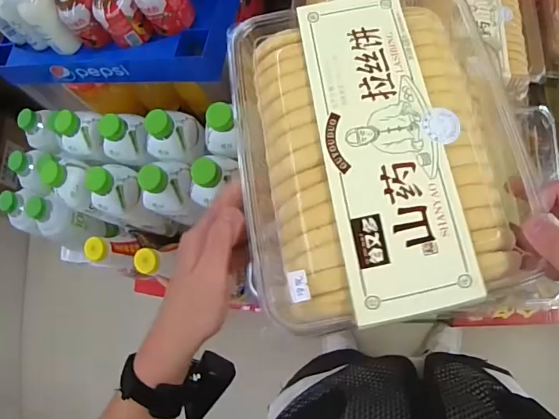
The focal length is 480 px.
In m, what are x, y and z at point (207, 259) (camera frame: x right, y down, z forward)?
(-0.053, 0.037, 0.353)

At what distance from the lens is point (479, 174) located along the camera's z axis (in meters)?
0.320

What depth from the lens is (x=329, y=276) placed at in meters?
0.318

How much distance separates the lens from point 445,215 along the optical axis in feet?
1.015

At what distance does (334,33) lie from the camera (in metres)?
0.364

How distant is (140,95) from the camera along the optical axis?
0.902 meters

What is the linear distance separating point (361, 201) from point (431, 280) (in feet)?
0.231

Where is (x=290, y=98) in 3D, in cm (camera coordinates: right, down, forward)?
(0.8, -8.4, 36.1)

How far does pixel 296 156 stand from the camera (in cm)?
34.6

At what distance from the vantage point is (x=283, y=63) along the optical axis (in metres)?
0.371

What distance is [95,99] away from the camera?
36.44 inches

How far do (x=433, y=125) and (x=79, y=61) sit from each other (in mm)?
620

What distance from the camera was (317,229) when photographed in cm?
32.9

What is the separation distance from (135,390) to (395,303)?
8.96 inches

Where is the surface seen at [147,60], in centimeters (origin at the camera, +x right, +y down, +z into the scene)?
(-20.9, -22.4, 70.6)
